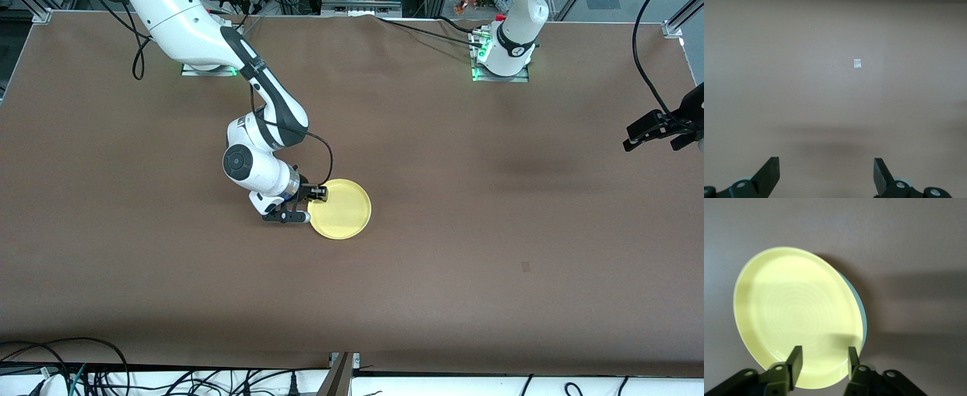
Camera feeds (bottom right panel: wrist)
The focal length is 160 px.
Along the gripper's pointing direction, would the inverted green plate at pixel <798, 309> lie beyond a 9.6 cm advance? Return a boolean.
false
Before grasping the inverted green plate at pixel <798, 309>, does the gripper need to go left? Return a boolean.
true
